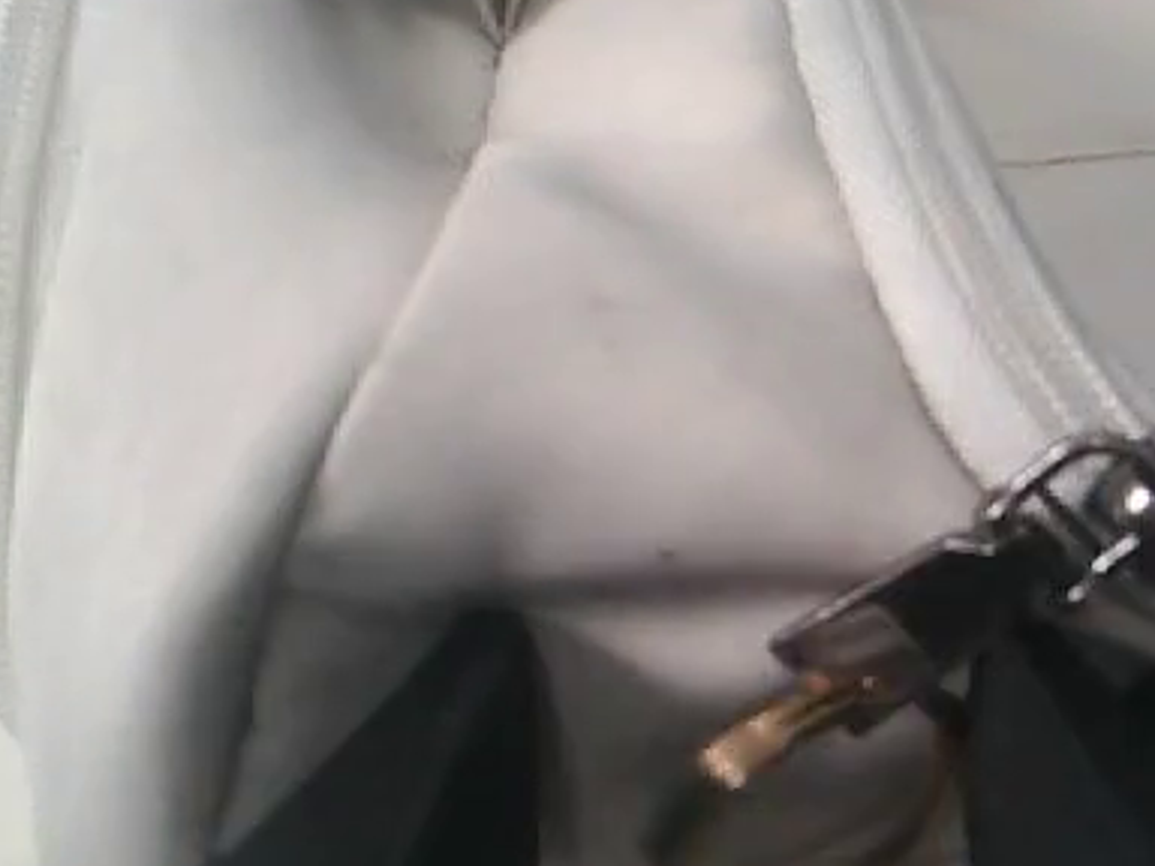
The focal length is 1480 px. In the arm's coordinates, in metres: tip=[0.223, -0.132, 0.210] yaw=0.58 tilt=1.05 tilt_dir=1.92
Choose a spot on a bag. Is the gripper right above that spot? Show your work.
Bag: pixel (323, 314)
Where the gripper would land: (750, 716)
Error right in the image ~ -0.039 m
Error up in the image ~ 0.028 m
Image right, in the arm's axes = (cos(yaw), sin(yaw)) = (cos(0.58), sin(0.58)) = (0.836, 0.548)
Image up, in the arm's axes = (-sin(yaw), cos(yaw)) = (-0.548, 0.836)
Move = error right * image right + error up * image up = -0.039 * (0.836, 0.548) + 0.028 * (-0.548, 0.836) = (-0.048, 0.002) m
Goal = tip + move = (0.223, -0.132) + (-0.048, 0.002) = (0.175, -0.130) m
Length of the move = sqrt((-0.048)**2 + 0.002**2) = 0.048 m
Lined up (within 0.02 m)? 0.048 >= 0.02, so no
